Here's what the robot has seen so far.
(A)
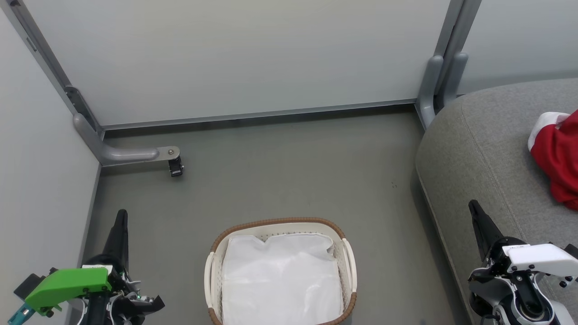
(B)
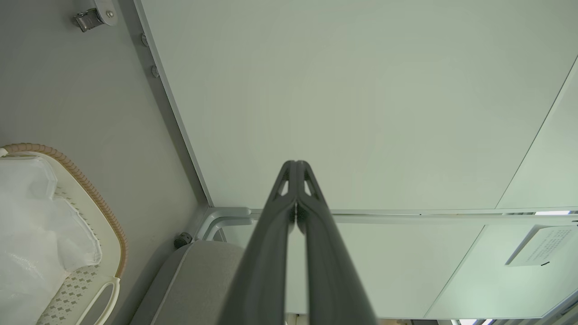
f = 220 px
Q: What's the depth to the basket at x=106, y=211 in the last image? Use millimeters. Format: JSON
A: {"answer_mm": 372}
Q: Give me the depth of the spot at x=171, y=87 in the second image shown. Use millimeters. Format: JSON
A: {"answer_mm": 652}
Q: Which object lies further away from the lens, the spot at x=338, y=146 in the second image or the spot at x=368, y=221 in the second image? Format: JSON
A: {"answer": "spot at x=368, y=221 in the second image"}
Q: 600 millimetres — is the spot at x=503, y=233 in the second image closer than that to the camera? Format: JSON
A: {"answer": false}
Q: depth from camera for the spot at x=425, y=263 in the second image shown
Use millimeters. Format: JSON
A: {"answer_mm": 1063}
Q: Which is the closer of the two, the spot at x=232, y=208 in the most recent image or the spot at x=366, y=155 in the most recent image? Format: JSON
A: {"answer": "spot at x=366, y=155 in the most recent image"}
